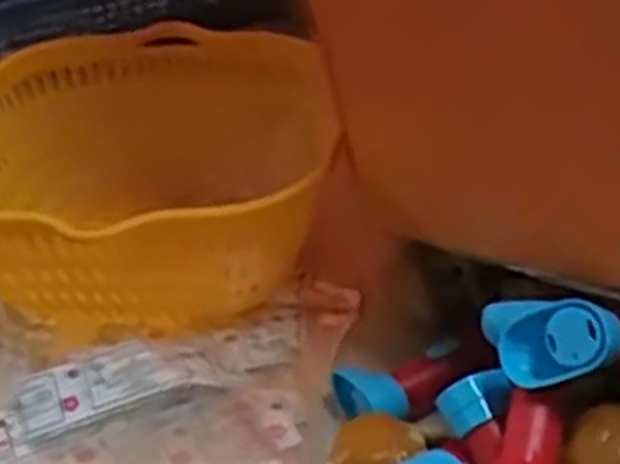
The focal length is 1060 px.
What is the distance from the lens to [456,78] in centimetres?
50.8

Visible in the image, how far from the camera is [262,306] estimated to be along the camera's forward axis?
0.500 meters

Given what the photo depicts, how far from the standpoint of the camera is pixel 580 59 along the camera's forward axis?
51.2 centimetres

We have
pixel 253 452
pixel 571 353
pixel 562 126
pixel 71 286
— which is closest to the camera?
pixel 571 353

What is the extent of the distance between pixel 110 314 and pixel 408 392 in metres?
0.146

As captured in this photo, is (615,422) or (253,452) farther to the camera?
(253,452)

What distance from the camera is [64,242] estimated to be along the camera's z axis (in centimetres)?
43.6

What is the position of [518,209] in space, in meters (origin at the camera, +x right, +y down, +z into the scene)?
(0.106, -0.012, 0.540)

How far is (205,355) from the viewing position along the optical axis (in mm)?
460

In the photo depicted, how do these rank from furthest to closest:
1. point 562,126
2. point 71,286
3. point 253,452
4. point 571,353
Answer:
point 562,126 > point 71,286 > point 253,452 > point 571,353

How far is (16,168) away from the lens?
0.567 meters

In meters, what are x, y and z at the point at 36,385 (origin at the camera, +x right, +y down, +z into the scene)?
(-0.116, 0.065, 0.443)

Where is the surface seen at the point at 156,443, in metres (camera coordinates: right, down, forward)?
(-0.063, 0.087, 0.431)

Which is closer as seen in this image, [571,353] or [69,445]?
[571,353]

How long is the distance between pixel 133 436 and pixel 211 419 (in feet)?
0.107

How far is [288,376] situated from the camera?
0.466m

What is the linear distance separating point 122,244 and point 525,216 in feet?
0.710

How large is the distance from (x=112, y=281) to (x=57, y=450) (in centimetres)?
7.8

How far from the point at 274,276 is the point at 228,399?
0.064 meters

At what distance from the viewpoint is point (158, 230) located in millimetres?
431

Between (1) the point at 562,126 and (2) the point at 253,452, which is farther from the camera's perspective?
(1) the point at 562,126

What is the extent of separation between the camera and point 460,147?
1.741ft

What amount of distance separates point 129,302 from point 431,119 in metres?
0.171
